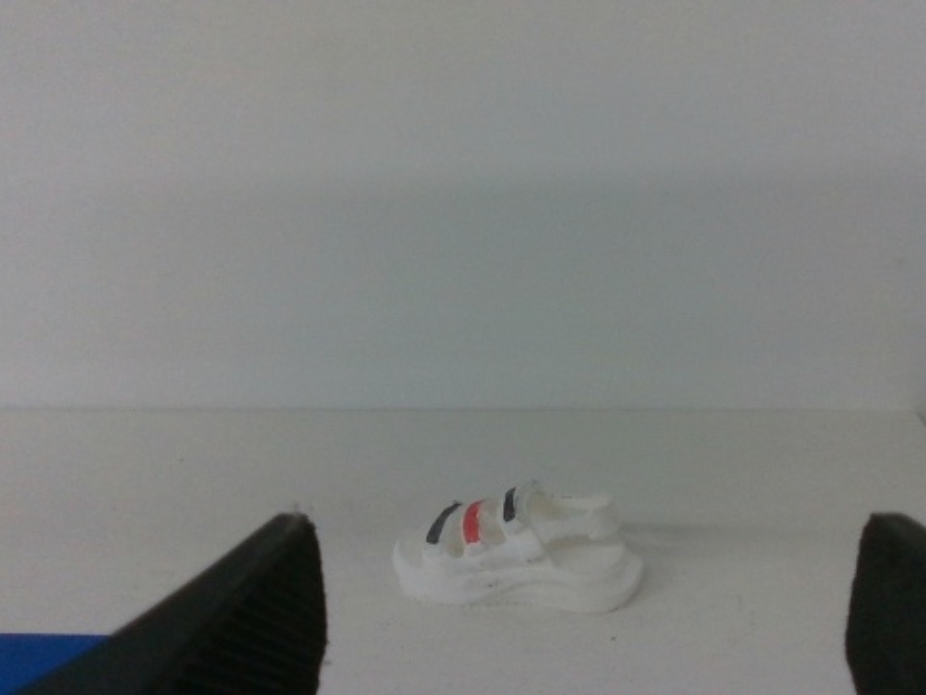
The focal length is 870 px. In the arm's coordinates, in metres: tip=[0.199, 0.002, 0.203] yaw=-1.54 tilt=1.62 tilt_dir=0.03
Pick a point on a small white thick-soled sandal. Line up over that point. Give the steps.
Small white thick-soled sandal: at (516, 551)
Going straight down, the gripper lands: below the image
Gap right in the image ≈ -0.024 m
Gap up in the image ≈ 0.278 m
Image right, in the arm's axes = (cos(yaw), sin(yaw)) = (cos(-1.54), sin(-1.54)) = (0.031, -1.000)
Image up, in the arm's axes = (-sin(yaw), cos(yaw)) = (1.000, 0.031)
Move = gap right × image right + gap up × image up = -0.024 × (0.031, -1.000) + 0.278 × (1.000, 0.031) = (0.277, 0.033) m
New position = tip + move = (0.199, 0.002) + (0.277, 0.033) = (0.476, 0.035) m
Distance to move = √(0.277² + 0.033²) = 0.279 m
Lined up before the move (within 0.02 m)? 0.279 ≥ 0.02, so no
